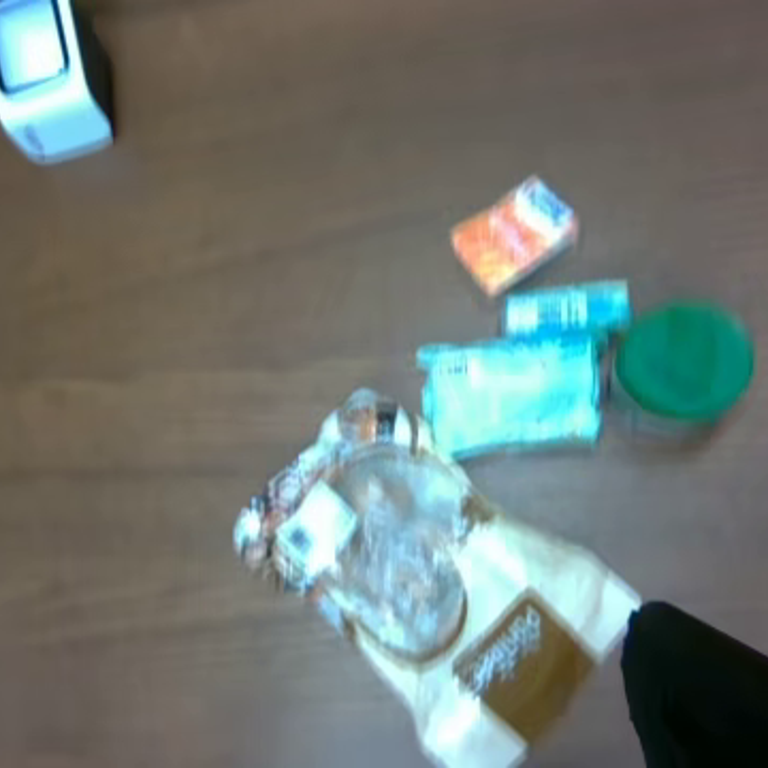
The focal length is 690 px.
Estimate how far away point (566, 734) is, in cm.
41.5
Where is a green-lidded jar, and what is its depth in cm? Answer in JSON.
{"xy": [683, 361], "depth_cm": 37.1}
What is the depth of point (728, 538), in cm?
41.5
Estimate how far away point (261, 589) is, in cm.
49.1
